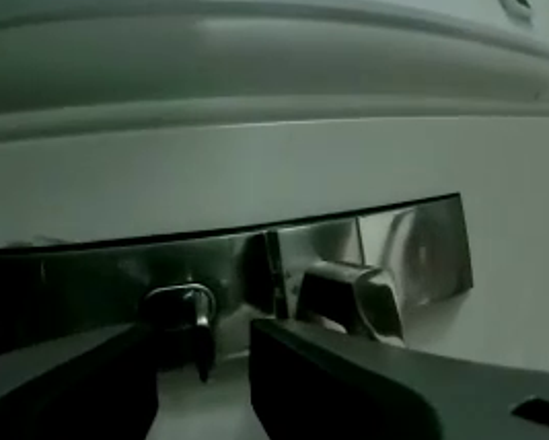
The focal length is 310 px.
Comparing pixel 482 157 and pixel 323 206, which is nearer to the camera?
pixel 323 206

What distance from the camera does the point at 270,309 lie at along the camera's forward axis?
15.6 centimetres

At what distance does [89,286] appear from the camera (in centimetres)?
12.9

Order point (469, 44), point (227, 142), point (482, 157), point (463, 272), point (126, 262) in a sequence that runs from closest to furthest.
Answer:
point (126, 262) → point (227, 142) → point (463, 272) → point (482, 157) → point (469, 44)

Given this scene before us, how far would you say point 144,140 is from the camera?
0.150 m

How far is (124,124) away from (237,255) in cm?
9.6

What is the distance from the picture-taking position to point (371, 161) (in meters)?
0.196

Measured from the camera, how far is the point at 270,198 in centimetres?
17.0

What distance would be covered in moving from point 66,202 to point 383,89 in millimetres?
227

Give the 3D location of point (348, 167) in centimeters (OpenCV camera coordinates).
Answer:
(4.5, -3.1, 18.9)

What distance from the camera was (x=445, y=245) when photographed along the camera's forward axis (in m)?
0.203

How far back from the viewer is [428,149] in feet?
0.707

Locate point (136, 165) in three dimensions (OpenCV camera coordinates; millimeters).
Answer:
(-71, -27, 148)

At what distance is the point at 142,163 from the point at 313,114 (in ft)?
0.370

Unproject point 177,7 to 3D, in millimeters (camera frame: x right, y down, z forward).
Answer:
(-60, -143, 171)

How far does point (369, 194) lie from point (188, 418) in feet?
0.536

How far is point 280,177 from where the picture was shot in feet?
0.570

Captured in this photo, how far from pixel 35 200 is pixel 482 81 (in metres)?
0.371

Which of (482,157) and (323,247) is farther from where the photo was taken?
(482,157)

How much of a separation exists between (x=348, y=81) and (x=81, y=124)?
0.183 meters

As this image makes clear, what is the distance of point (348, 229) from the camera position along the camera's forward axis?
0.174 meters

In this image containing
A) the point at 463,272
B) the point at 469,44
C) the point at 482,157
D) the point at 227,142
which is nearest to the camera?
the point at 227,142

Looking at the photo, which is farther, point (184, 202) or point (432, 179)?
point (432, 179)
